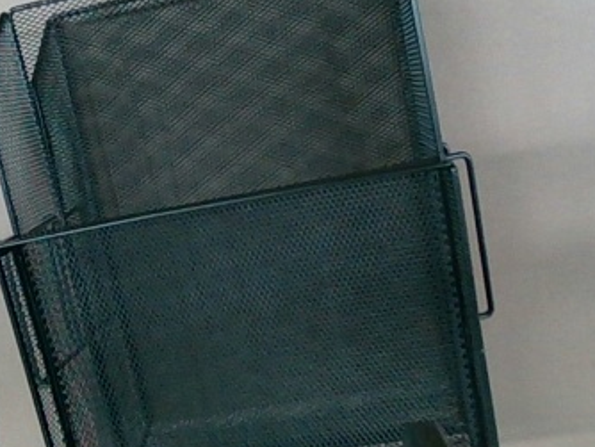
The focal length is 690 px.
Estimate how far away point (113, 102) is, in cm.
50.4
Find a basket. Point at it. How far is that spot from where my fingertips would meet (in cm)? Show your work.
Where the fingertips would meet: pixel (206, 438), depth ≈ 16.4 cm
Basket: pixel (237, 266), depth ≈ 51.3 cm
Forward = object depth - fingertip depth = 51.3 - 16.4 = 34.9 cm
Right of the fingertips ≈ 0.0 cm
Down from the fingertips ≈ -0.2 cm
Straight-line distance = √(forward² + right² + down²) = √(34.9² + 0.0² + (-0.2)²) = 34.9 cm
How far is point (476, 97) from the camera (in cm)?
47.9
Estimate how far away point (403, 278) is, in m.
0.50
